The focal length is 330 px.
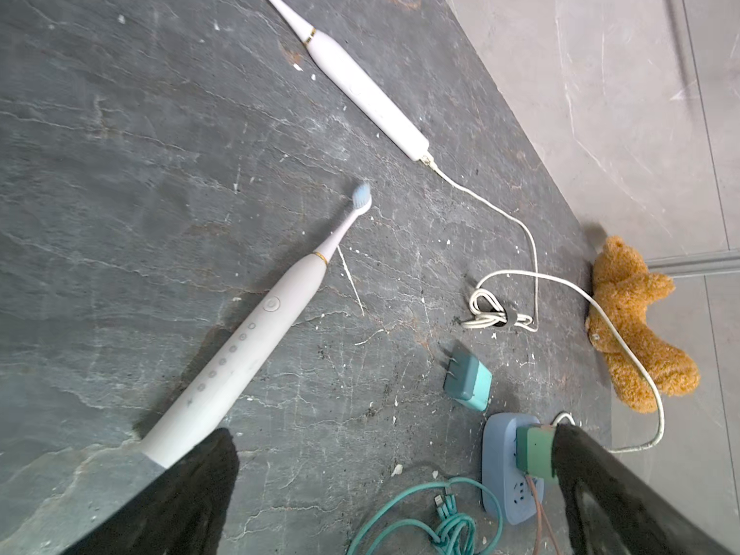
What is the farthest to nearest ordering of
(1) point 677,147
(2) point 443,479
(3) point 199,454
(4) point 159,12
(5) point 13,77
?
(1) point 677,147, (2) point 443,479, (4) point 159,12, (5) point 13,77, (3) point 199,454

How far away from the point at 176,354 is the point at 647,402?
2.461 feet

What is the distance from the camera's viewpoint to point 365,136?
29.9 cm

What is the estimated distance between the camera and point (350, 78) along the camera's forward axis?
0.273 metres

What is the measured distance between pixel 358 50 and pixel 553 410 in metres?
0.524

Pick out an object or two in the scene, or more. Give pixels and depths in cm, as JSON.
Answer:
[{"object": "uncabled electric toothbrush", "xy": [254, 339], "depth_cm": 19.8}]

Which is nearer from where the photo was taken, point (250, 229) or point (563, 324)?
point (250, 229)

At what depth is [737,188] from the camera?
0.523m

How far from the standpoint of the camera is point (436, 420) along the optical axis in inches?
12.52

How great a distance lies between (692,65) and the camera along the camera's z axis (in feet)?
1.308

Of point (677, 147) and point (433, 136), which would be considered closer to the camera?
point (433, 136)

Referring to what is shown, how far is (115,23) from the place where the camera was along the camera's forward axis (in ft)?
0.623

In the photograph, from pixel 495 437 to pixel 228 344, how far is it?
0.966 feet

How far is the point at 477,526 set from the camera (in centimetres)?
34.0

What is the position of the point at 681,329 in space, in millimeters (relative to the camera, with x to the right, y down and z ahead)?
(704, 111, 683)

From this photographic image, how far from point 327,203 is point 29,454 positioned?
0.665 ft

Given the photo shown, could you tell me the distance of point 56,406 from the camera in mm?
163

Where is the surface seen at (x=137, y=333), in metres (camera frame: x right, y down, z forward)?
(-0.121, 0.027, 0.183)
